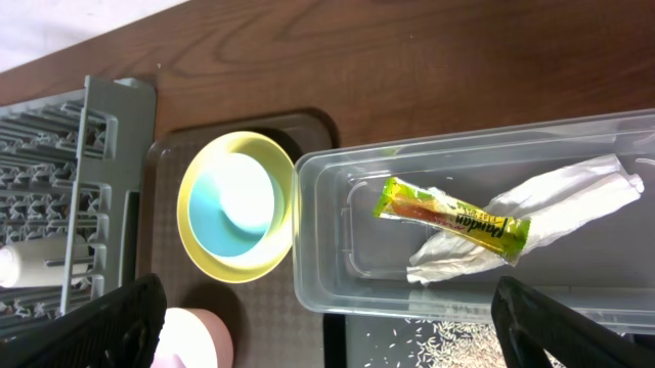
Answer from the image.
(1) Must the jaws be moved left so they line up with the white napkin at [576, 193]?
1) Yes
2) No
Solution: 2) No
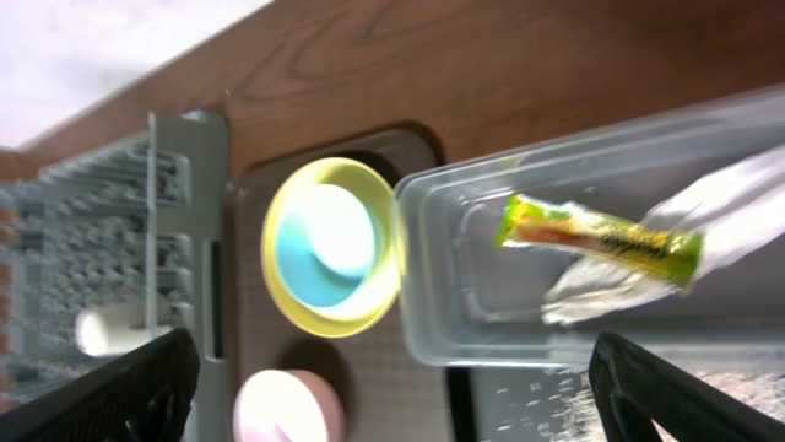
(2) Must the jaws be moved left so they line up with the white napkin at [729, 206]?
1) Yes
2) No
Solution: 2) No
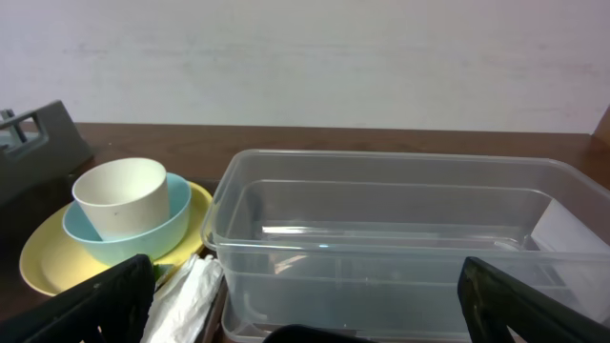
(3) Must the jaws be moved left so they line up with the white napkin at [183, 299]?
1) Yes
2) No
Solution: 1) Yes
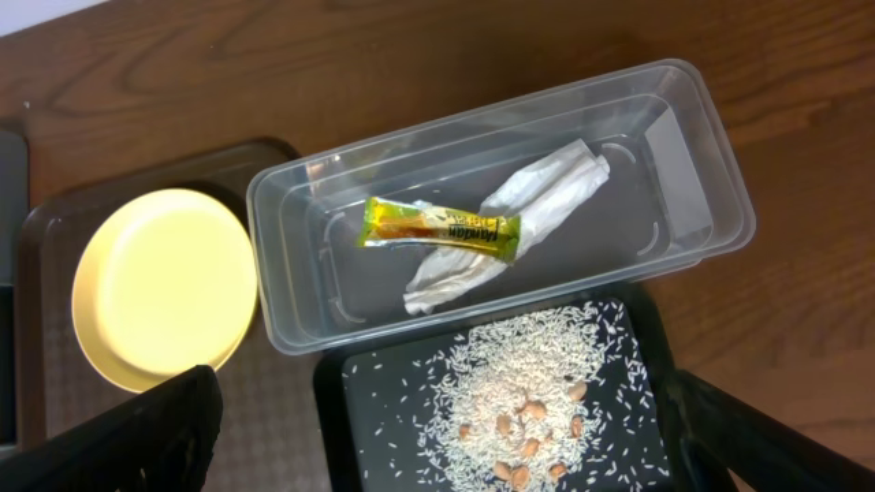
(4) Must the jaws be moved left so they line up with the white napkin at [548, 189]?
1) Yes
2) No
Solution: 2) No
